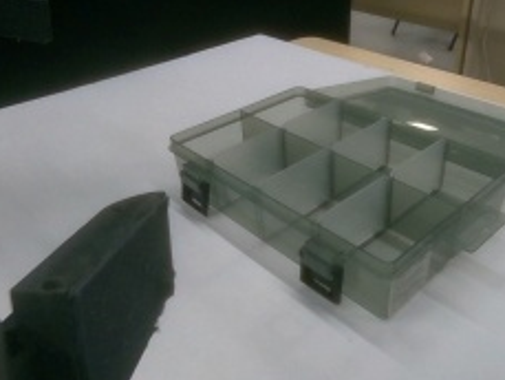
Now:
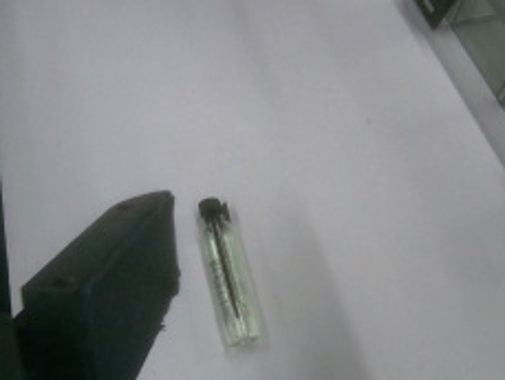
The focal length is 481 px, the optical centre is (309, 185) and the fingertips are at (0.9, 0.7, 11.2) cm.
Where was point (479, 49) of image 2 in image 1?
[243, 217]
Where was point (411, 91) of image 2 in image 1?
[201, 257]
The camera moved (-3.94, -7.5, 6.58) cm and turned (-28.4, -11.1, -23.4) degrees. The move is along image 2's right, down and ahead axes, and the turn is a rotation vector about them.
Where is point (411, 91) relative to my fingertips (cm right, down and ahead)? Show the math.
In image 1: (201, 257)
Lens distortion: small
With the camera's turn undone = (201, 257) rotated by (28.4, 11.1, 23.4) degrees = (321, -14)
Shift in y = -14 - 91 = -105 px
Pixels from centre = -14 - 185 = -199 px
Depth = (focal length × move down - pixels from centre × move ahead) / shift = (481 × (-7.5) - (-199) × 6.58) / (-105) = (-3607.5 - (-1309.42)) / (-105) = -2298.08 / (-105) = 21.9 cm
Right of the camera = (x - centre x) × depth / focal length = (411 - 309) × 21.9 / 481 = 4.6 cm
Down from the camera = (y - centre y) × depth / focal length = (91 - 185) × 21.9 / 481 = -4.3 cm
Offset = (right, down, depth) - fingertips = (4.6, -4.3, 21.9) - (0.9, 0.7, 11.2) = (3.7, -5.0, 10.7) cm
Would the fingertips close on that exact spot? no
